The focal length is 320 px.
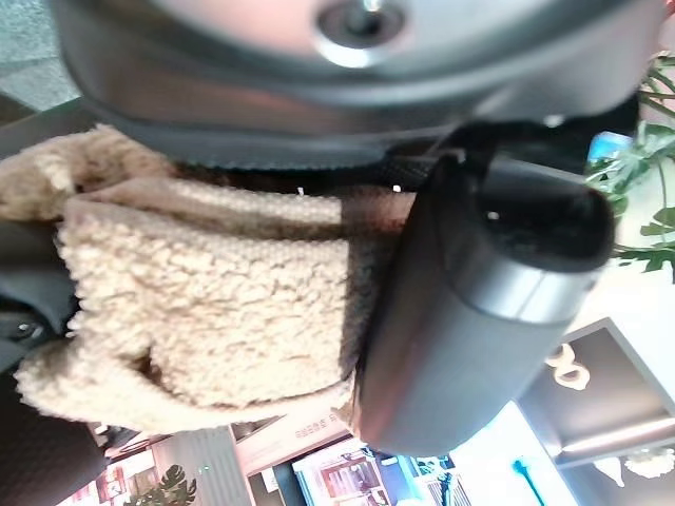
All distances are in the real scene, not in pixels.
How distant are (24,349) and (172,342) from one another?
0.041 m

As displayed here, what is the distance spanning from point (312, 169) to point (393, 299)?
0.033m

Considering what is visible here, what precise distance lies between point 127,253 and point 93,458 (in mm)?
113

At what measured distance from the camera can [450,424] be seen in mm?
76

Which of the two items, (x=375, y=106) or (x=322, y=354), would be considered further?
(x=322, y=354)

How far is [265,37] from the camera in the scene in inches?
1.54

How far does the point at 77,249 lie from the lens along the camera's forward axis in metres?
0.067

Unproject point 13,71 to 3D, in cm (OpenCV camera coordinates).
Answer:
(-53.4, -30.9, 48.4)

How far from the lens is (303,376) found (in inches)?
3.11

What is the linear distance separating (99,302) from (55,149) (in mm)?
39

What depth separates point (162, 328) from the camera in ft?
0.229

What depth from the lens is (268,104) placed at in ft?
0.153

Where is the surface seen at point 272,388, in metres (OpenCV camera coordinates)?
(-0.019, 0.030, 0.077)

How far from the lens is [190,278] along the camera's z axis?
2.56 inches

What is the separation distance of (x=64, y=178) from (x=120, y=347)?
0.042 meters

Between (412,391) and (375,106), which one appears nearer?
(375,106)

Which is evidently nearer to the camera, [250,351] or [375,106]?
[375,106]

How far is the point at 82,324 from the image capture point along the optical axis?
0.072 m

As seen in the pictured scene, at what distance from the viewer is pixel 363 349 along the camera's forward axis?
83 millimetres

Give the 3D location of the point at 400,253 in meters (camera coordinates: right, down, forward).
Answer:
(0.010, -0.003, 0.066)
